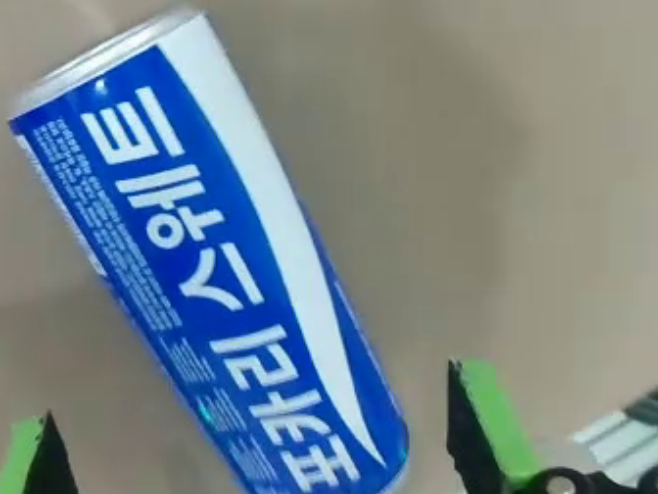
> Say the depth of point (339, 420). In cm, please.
17.2 cm
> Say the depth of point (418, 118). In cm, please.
20.4 cm
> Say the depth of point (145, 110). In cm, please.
13.9 cm
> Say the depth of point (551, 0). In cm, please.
20.2 cm
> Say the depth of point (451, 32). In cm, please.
19.8 cm
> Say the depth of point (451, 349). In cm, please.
23.2 cm
